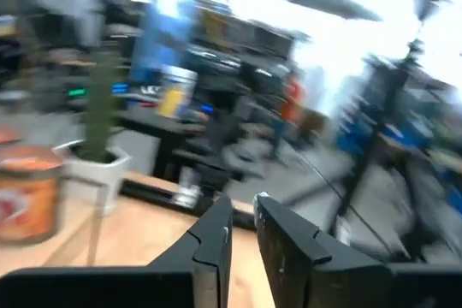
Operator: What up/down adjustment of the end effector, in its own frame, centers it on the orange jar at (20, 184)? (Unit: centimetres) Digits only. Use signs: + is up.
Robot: -6.2
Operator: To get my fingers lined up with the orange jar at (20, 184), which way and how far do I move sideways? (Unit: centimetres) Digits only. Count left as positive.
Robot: 20.2
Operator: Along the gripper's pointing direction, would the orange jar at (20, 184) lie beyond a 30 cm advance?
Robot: no
